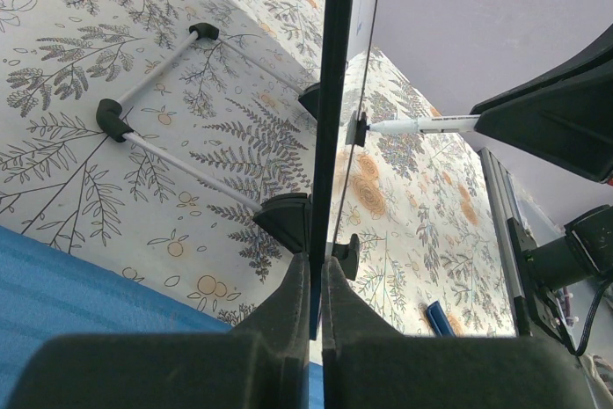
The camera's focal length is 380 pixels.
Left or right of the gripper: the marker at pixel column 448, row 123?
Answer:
Right
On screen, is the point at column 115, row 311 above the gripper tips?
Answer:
No
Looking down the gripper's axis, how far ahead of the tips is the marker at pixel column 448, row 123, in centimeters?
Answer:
11.6 centimeters
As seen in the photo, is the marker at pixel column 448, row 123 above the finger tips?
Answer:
Yes
